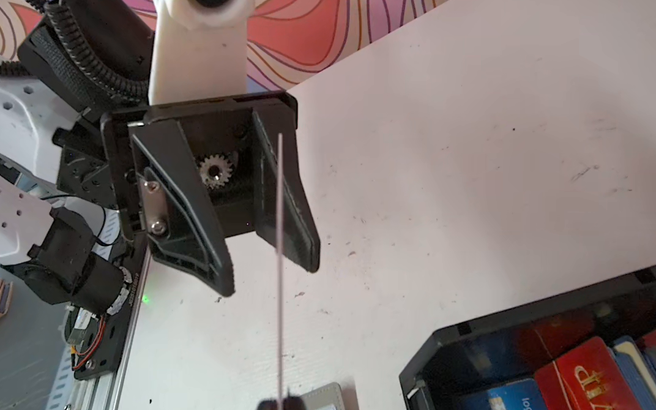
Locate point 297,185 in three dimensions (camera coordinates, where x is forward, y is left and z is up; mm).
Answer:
(192, 15, 9)

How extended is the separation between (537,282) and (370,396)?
0.150 m

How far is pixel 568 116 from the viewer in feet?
1.279

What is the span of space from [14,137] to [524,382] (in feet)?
1.283

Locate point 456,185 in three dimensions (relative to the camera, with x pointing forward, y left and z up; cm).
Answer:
(40.1, -11.8, 1.8)

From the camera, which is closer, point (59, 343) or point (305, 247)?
point (305, 247)

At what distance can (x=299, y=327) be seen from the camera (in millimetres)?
394

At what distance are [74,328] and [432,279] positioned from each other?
46.4cm

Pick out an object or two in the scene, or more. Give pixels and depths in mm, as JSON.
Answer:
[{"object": "black bin", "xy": [579, 306], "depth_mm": 237}]

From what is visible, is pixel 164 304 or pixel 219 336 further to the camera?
pixel 164 304

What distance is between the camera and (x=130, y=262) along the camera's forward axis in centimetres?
55.7

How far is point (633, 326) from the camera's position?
255 mm

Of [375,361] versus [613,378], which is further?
[375,361]

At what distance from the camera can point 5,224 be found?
15.23 inches

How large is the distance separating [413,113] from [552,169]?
0.159 meters

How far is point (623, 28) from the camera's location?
1.365ft

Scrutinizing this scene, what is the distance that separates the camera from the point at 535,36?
0.460 m

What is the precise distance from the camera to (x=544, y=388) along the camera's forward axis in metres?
0.283
